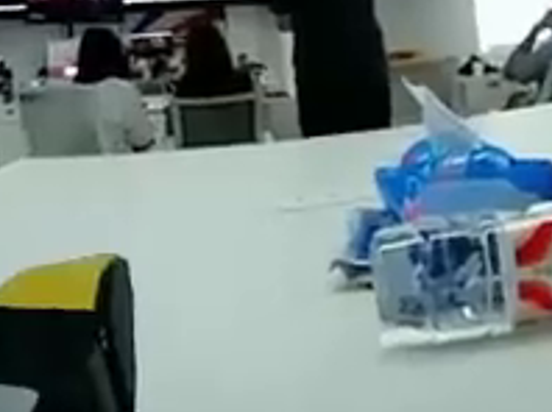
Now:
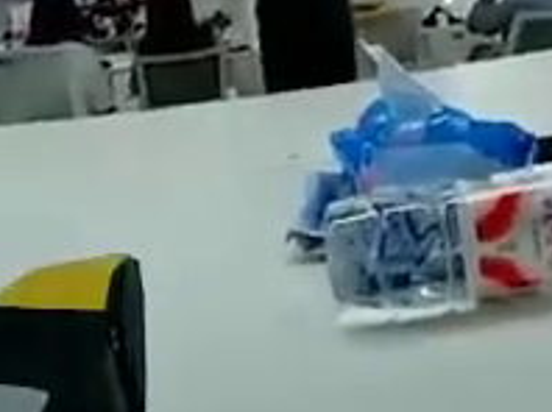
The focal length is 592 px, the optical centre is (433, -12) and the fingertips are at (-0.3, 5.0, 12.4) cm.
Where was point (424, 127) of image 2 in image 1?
[466, 162]
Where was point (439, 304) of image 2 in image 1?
[478, 326]
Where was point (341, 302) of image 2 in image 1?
[385, 322]
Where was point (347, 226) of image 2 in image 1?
[393, 252]
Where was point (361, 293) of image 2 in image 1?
[405, 314]
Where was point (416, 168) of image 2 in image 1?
[458, 201]
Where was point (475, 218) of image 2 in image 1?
[514, 245]
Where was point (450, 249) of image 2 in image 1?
[490, 275]
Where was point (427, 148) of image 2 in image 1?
[469, 183]
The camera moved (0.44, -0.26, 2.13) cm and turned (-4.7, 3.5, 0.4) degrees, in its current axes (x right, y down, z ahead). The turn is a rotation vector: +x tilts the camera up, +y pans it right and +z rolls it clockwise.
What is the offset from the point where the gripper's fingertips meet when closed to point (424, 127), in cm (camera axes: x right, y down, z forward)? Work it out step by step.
Match in image 1: (466, 162)
Lens distortion: too large to triangulate
Depth ≈ 33.6 cm
Right of the camera ≈ -0.5 cm
Down from the camera ≈ 8.1 cm
Offset = (right, down, depth) - fingertips = (-0.5, 8.1, 33.6) - (-0.3, 5.0, 12.4) = (-0.2, 3.1, 21.2) cm
Between the fingers? no
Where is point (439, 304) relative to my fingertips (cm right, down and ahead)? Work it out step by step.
Match in image 1: (478, 326)
Lens distortion: too large to triangulate
Depth ≈ 23.7 cm
Right of the camera ≈ 0.3 cm
Down from the camera ≈ 14.1 cm
Offset = (right, down, depth) - fingertips = (0.3, 14.1, 23.7) - (-0.3, 5.0, 12.4) = (0.6, 9.1, 11.3) cm
Between the fingers? no
